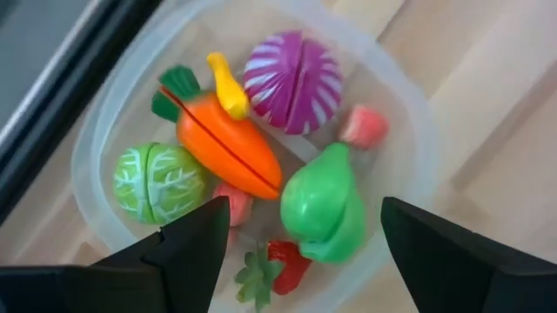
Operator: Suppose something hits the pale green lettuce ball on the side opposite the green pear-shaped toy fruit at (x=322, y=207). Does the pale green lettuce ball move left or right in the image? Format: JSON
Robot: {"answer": "right"}
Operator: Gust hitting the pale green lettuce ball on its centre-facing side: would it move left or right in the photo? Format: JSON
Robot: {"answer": "left"}
